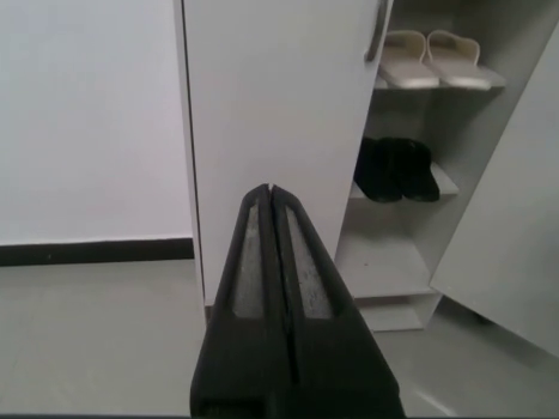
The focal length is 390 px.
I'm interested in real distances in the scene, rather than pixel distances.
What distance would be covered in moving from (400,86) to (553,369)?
697 millimetres

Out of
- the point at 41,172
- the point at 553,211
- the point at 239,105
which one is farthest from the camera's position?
the point at 41,172

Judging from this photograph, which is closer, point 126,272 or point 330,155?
point 330,155

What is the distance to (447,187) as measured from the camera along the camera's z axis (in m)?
0.724

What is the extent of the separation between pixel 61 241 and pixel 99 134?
30.6 cm

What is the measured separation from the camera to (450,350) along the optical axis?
853mm

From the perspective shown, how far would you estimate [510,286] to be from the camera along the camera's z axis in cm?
69.3

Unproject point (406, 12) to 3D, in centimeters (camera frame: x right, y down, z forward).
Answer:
(21.5, -33.9, 70.9)

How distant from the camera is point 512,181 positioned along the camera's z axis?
61.3 centimetres

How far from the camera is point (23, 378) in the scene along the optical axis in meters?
0.701

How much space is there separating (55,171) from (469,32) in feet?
2.627

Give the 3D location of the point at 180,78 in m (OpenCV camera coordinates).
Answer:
(-0.111, -0.146, 0.431)

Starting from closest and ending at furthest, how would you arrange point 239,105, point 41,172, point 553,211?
point 239,105
point 553,211
point 41,172

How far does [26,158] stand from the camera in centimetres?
73.7

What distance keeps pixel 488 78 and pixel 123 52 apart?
55.6 cm

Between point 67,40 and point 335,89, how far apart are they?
464 mm

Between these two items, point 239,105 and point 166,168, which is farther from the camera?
point 166,168

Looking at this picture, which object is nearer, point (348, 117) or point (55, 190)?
point (348, 117)

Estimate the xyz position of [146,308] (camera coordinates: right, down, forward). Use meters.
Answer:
(-0.296, 0.219, 0.844)

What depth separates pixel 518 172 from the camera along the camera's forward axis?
60.4 centimetres

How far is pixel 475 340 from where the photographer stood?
878 millimetres

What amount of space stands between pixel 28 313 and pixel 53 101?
0.465 m

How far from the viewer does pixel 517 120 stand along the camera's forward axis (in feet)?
1.872
